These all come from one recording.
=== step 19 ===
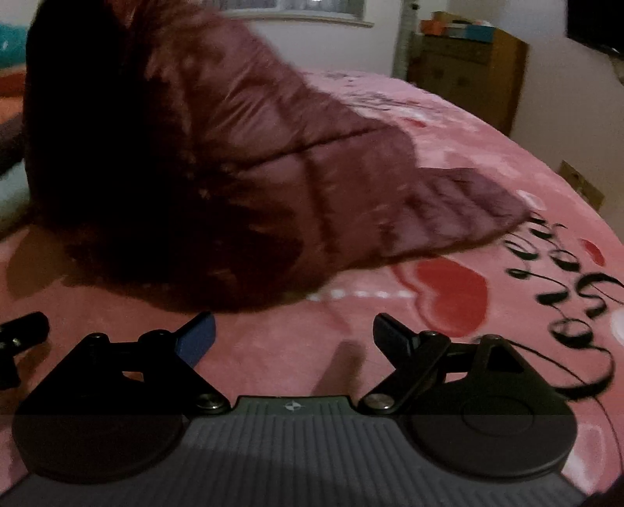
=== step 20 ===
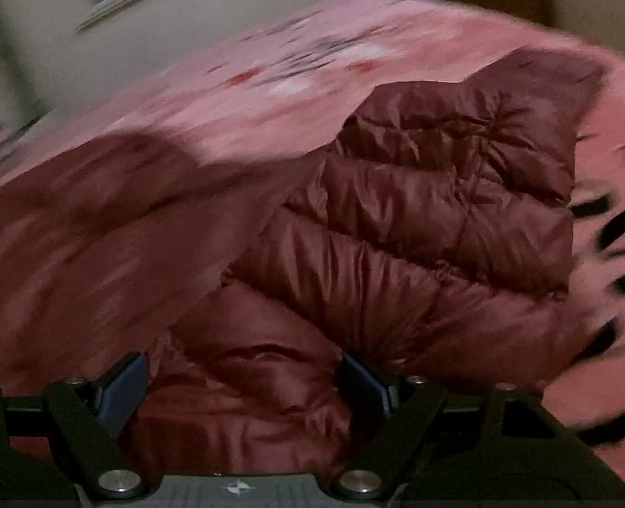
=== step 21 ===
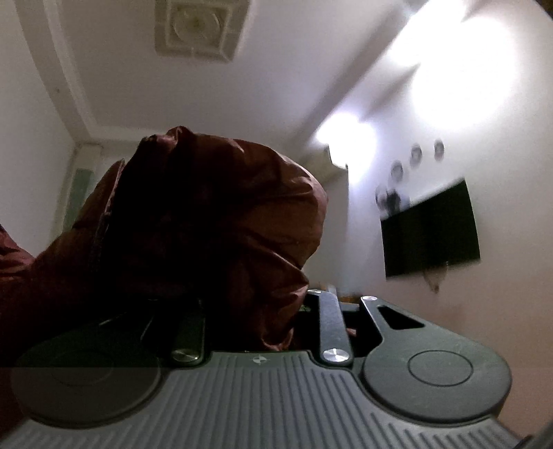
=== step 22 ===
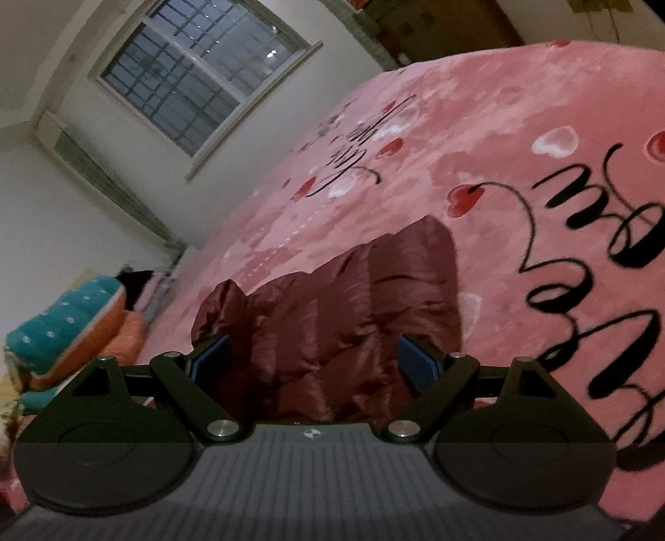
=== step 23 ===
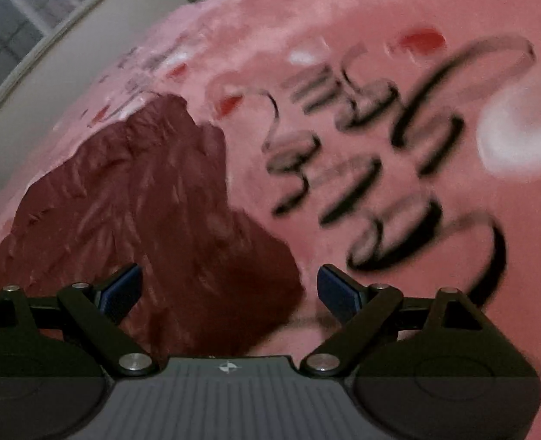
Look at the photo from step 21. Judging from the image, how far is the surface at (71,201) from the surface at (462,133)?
The distance of the surface at (71,201) from the surface at (462,133) is about 358 centimetres.

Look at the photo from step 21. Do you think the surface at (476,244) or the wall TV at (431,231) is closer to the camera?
For the surface at (476,244) versus the wall TV at (431,231), closer to the camera is the surface at (476,244).

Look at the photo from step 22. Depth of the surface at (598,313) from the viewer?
Measured from the camera, the surface at (598,313) is 10 centimetres away.

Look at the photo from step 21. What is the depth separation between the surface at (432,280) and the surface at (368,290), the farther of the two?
The extra depth of the surface at (368,290) over the surface at (432,280) is 48 centimetres.

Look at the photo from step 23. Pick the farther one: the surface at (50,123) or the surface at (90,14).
Of the surface at (50,123) and the surface at (90,14), the one sitting further away is the surface at (50,123).

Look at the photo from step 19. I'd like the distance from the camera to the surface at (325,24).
The distance between the lens and the surface at (325,24) is 183 centimetres.

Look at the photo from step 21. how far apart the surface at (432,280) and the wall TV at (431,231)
The wall TV at (431,231) lies at a distance from the surface at (432,280) of about 26 centimetres.

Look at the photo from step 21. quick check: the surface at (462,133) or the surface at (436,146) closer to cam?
Of the surface at (462,133) and the surface at (436,146), the one in front from the camera's view is the surface at (462,133).

